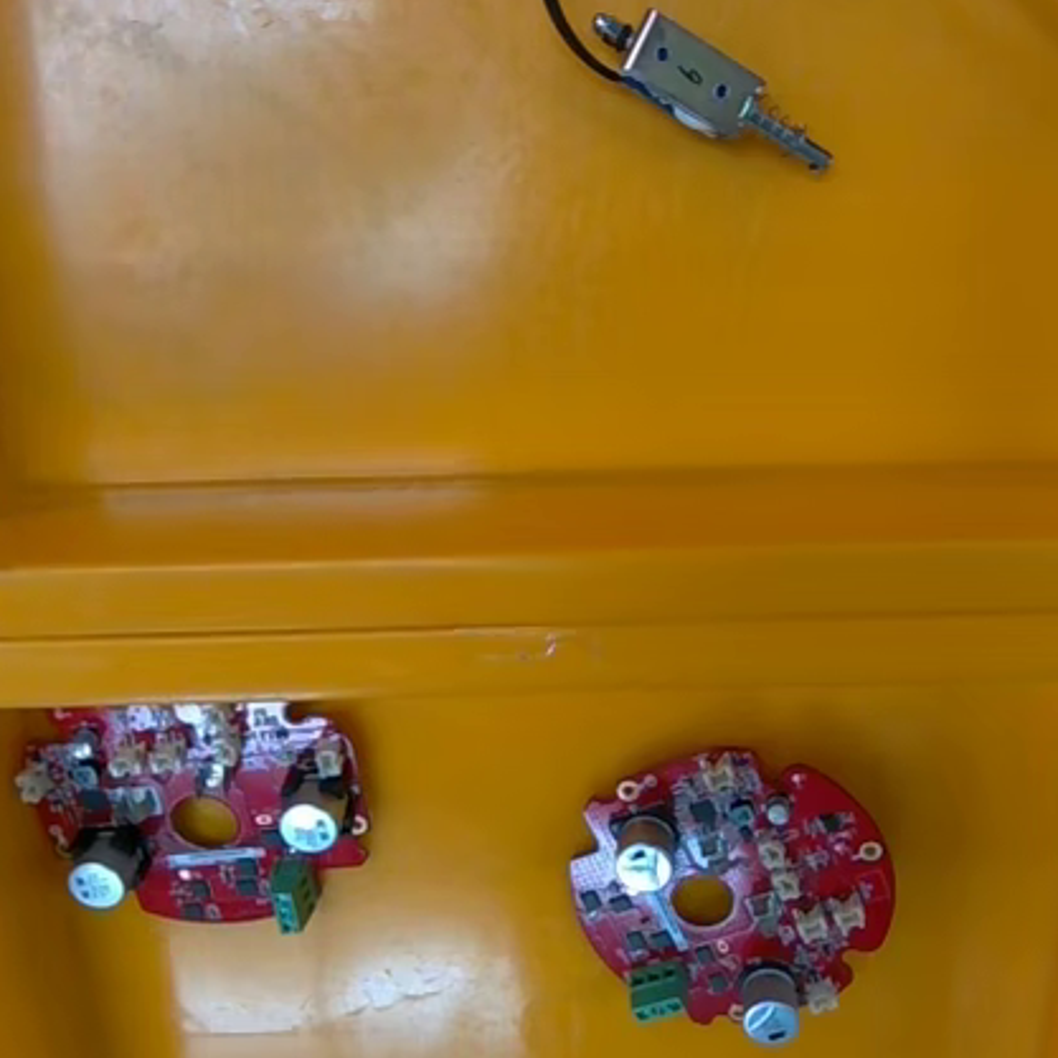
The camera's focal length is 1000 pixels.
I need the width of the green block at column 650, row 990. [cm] 1.7 cm
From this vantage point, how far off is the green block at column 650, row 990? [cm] 29.5 cm
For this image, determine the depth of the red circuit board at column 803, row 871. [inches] 11.0 in
